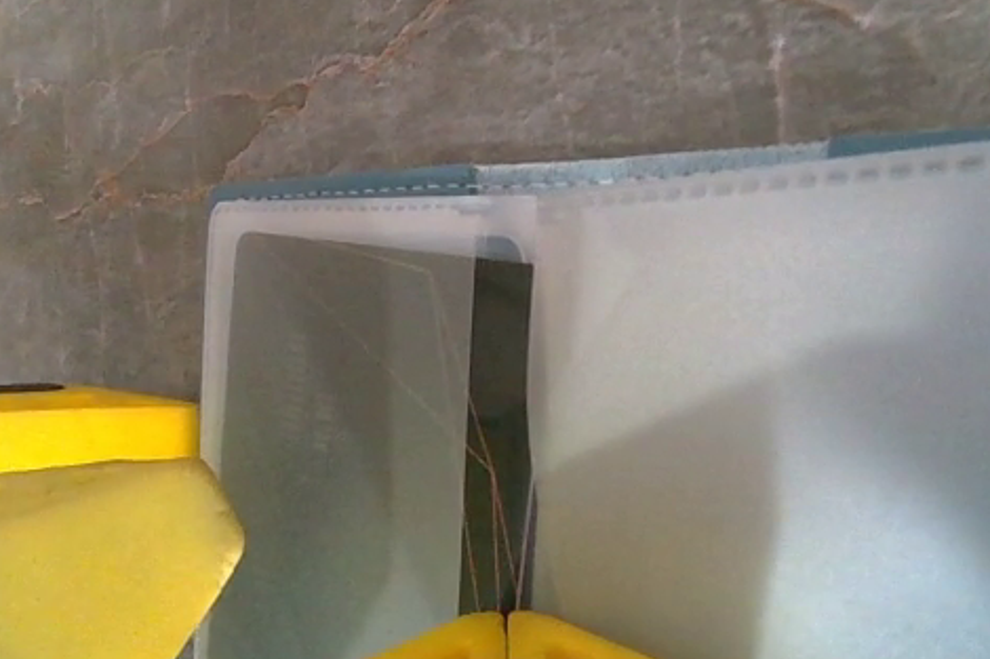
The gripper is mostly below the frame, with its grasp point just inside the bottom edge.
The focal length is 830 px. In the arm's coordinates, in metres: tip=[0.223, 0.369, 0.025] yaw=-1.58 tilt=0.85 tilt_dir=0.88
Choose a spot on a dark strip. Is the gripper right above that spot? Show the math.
Dark strip: at (500, 417)
Where the gripper would land: (554, 641)
Offset right in the image ≈ -0.003 m
Offset up in the image ≈ 0.027 m
Image right, in the arm's axes = (cos(yaw), sin(yaw)) = (cos(-1.58), sin(-1.58)) = (-0.009, -1.000)
Image up, in the arm's axes = (-sin(yaw), cos(yaw)) = (1.000, -0.009)
Move = offset right × image right + offset up × image up = -0.003 × (-0.009, -1.000) + 0.027 × (1.000, -0.009) = (0.027, 0.003) m
Target = tip + move = (0.223, 0.369) + (0.027, 0.003) = (0.250, 0.372) m
Distance to move = √(0.027² + 0.003²) = 0.027 m
Lined up (within 0.02 m)? 0.027 ≥ 0.02, so no
